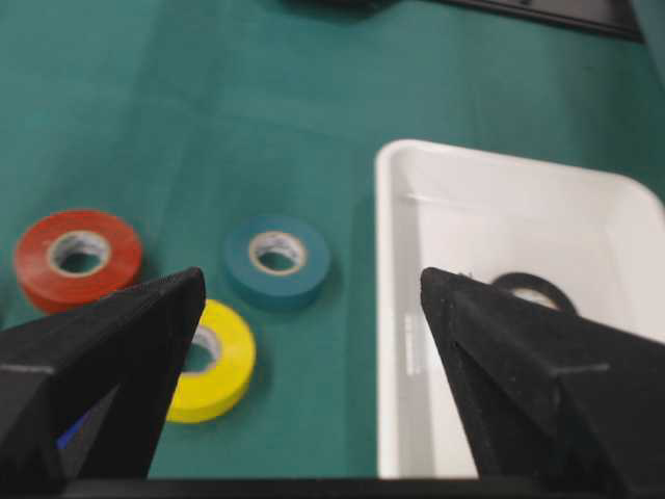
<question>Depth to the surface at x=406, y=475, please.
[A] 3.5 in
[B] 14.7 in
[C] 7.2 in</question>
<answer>B</answer>
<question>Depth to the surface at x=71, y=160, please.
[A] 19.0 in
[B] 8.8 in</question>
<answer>A</answer>
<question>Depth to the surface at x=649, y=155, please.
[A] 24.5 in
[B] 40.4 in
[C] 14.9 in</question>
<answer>A</answer>
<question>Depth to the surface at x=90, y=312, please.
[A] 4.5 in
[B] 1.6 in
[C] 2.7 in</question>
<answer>A</answer>
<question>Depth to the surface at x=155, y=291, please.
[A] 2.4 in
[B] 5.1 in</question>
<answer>B</answer>
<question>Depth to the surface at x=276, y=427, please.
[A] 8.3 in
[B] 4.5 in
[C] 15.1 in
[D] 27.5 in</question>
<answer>C</answer>
